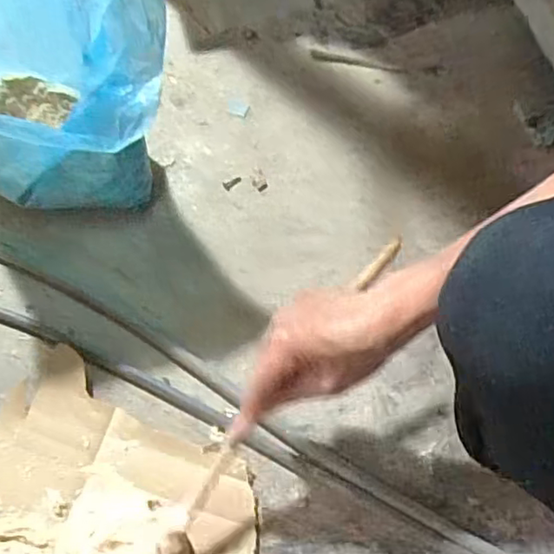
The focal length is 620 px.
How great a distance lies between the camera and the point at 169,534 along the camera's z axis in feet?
1.37

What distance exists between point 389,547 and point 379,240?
28.0cm

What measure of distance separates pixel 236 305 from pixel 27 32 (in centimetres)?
28.8

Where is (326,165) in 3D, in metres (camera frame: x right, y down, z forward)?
(0.049, -0.114, 0.659)

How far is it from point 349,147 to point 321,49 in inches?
5.64

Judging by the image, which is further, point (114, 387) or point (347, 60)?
point (347, 60)

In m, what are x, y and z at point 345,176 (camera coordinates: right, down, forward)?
(0.068, -0.102, 0.657)

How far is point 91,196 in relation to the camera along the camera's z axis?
585mm

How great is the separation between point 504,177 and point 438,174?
0.06 meters

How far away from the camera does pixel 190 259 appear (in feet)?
1.92

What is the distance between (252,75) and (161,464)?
0.44 metres

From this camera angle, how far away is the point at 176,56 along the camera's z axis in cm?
71.3

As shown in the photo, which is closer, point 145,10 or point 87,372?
point 145,10

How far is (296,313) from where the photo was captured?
0.42 m

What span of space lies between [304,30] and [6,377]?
0.52 m

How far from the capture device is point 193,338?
1.779 feet

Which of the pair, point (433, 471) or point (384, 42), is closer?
point (433, 471)

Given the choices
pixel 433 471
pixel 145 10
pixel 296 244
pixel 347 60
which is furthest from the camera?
pixel 347 60

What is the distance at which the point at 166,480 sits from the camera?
0.47m

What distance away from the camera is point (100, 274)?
1.845 ft

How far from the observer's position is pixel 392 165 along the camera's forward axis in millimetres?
679

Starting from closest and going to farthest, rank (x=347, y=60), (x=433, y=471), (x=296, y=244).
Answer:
(x=433, y=471), (x=296, y=244), (x=347, y=60)

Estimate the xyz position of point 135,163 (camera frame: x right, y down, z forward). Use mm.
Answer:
(-138, -109, 597)
